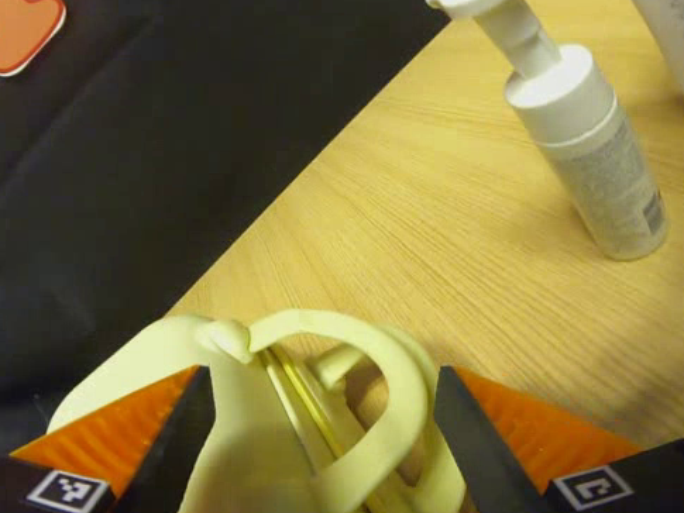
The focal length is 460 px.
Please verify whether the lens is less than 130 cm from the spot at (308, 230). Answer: Yes.
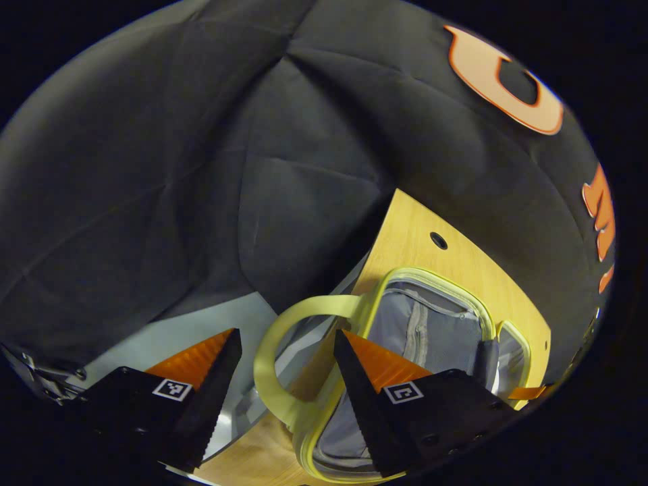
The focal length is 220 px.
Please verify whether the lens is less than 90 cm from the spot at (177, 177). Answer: Yes.
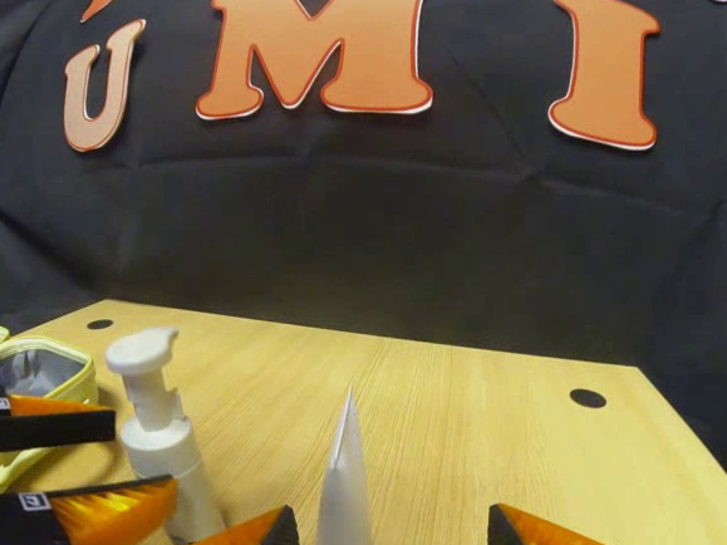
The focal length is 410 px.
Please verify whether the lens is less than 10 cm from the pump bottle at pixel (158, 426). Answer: No.
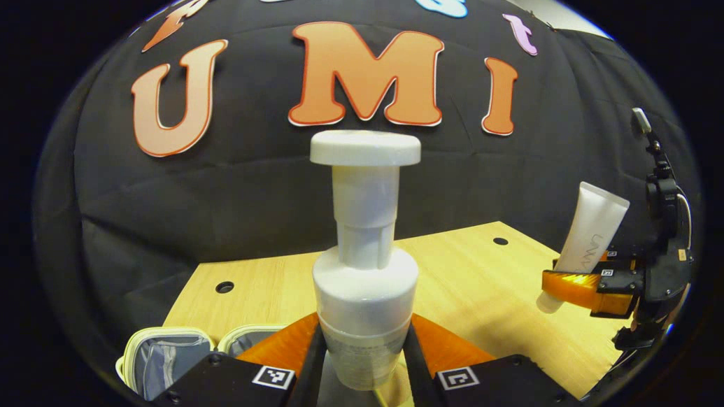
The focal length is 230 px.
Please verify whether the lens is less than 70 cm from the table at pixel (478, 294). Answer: Yes.
